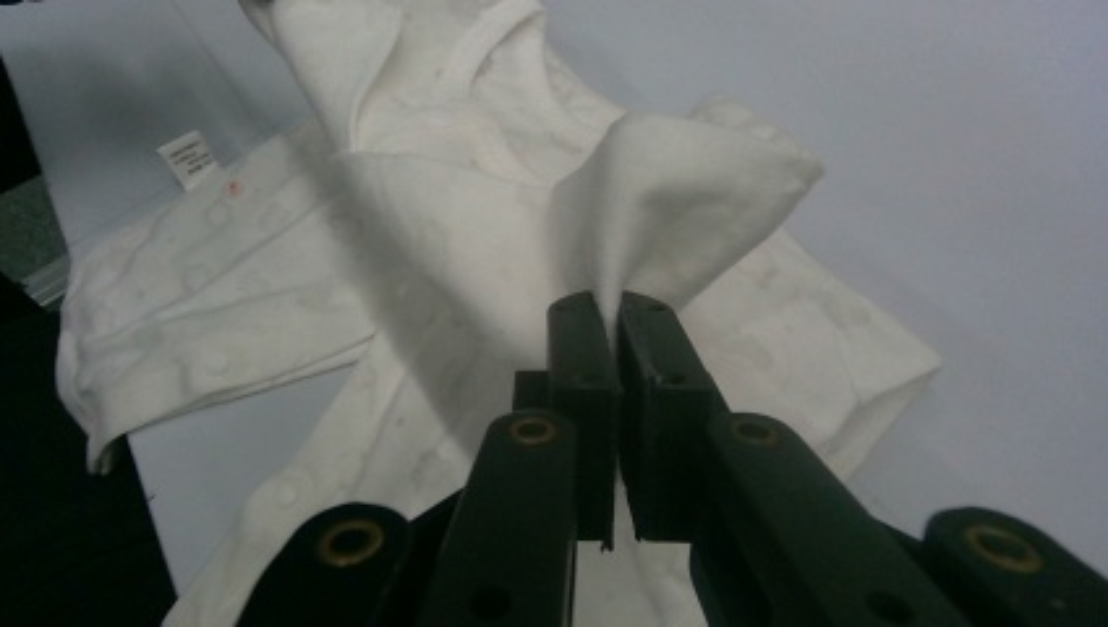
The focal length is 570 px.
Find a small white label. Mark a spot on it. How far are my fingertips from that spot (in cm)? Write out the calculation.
Where the fingertips would meet: pixel (597, 345), depth ≈ 11.2 cm
Small white label: pixel (192, 158), depth ≈ 27.5 cm
Forward = object depth − fingertip depth = 27.5 − 11.2 = 16.3 cm
Right of the fingertips ≈ -18.5 cm
Down from the fingertips ≈ -8.2 cm
Distance = √(forward² + right² + down²) = √(16.3² + (-18.5)² + (-8.2)²) = 26.0 cm
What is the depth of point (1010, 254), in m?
0.205
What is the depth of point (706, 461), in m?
0.072
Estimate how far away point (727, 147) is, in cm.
10.9
